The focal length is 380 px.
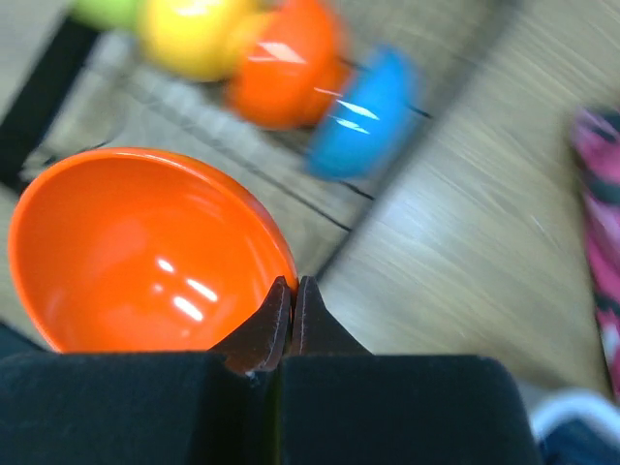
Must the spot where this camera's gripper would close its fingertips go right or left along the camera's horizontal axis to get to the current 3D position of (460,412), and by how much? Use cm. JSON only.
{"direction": "right", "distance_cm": 1.8}

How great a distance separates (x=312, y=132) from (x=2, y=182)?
0.31 m

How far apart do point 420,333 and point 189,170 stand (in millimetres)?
337

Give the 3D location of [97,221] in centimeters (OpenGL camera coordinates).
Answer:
(-8.6, 0.5, -15.1)

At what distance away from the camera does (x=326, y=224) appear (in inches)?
14.93

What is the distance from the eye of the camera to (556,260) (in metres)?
0.38

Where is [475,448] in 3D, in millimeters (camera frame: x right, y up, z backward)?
(13, -16, -29)

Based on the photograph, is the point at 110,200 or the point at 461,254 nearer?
the point at 110,200

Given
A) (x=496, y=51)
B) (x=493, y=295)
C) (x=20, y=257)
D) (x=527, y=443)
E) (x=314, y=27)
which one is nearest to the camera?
(x=527, y=443)

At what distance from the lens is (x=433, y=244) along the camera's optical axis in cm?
38.2

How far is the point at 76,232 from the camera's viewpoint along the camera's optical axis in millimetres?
149

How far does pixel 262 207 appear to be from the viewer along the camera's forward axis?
0.13 m

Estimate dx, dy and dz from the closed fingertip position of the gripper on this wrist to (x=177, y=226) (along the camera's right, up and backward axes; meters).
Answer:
(-0.050, 0.023, -0.010)

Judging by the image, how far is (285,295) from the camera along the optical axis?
0.388 feet

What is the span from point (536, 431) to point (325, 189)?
26.8 cm

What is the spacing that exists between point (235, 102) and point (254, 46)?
43 millimetres

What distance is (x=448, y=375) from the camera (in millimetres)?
32

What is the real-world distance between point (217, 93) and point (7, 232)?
0.847 ft

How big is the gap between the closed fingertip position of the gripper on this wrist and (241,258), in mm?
28

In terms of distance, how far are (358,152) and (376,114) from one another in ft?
0.09

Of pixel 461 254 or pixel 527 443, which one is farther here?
pixel 461 254

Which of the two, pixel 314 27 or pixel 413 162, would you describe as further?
pixel 413 162

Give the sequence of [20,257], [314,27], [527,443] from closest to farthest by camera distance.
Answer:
[527,443]
[20,257]
[314,27]

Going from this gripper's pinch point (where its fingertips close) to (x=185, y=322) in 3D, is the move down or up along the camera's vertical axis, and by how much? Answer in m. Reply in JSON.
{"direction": "down", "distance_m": 0.020}

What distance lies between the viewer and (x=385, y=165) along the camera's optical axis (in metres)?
0.37

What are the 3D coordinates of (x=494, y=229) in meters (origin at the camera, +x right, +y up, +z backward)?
(0.182, 0.005, -0.379)

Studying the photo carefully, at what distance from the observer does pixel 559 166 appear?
1.212 feet
